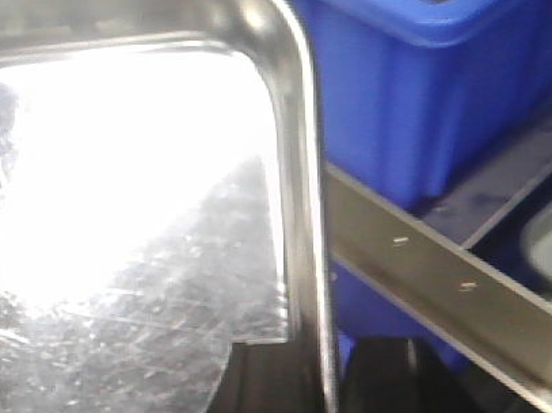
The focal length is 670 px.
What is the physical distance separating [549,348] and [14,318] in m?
0.329

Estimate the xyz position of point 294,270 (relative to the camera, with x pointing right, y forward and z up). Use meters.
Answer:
(0.004, 0.151, -0.014)

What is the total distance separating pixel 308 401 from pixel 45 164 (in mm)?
97

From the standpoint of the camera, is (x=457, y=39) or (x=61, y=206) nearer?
(x=61, y=206)

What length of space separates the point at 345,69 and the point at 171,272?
11.82 inches

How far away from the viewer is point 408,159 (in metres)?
0.436

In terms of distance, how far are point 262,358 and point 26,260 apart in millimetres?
78

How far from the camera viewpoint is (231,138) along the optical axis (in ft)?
0.530

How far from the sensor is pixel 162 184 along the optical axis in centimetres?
16.0

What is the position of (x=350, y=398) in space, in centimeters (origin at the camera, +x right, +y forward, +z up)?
(1.1, 10.1, -2.9)

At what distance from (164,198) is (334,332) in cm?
5.8

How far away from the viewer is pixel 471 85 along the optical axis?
408 millimetres

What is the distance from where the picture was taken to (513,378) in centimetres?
43.1

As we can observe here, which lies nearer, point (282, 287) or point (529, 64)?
point (282, 287)

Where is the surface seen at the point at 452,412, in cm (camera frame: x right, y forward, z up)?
(2.4, 9.1, -2.8)

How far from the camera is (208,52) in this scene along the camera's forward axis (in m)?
0.171

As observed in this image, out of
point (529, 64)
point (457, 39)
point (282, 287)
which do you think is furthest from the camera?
point (529, 64)

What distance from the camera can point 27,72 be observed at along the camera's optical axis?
17.2cm

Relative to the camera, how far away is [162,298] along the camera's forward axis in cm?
15.5

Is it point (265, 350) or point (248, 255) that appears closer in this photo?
point (265, 350)

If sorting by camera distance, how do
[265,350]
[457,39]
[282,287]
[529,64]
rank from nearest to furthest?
[265,350] → [282,287] → [457,39] → [529,64]

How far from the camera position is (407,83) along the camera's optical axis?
39.6 cm

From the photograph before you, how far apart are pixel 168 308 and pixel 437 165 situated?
0.329 meters
